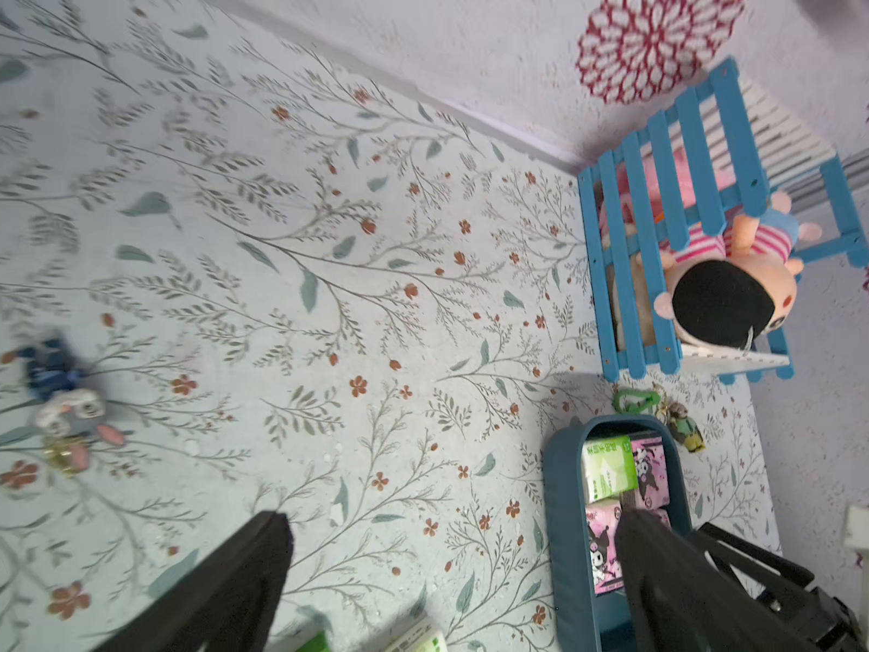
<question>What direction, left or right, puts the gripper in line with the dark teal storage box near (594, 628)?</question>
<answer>right</answer>
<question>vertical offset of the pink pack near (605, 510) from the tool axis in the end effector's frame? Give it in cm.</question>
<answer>For the arm to point straight at the pink pack near (605, 510), its up/down shift in gripper coordinates is 23.0 centimetres down.</answer>
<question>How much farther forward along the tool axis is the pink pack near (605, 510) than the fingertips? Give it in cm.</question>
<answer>About 18.1 centimetres along the axis.</answer>
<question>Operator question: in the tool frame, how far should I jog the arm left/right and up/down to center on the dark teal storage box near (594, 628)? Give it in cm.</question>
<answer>The gripper should go 11.4 centimetres right and 27.2 centimetres down.</answer>
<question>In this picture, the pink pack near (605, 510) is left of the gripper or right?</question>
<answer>Right for the pink pack near (605, 510).</answer>
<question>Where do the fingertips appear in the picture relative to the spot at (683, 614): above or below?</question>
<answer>The fingertips appear above the spot at (683, 614) in the picture.</answer>
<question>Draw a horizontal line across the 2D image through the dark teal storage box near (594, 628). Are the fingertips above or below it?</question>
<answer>In the 2D image, the fingertips are above the dark teal storage box near (594, 628).</answer>
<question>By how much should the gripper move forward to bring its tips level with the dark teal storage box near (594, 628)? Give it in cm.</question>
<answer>Roughly 10.5 centimetres ahead of the tips.</answer>
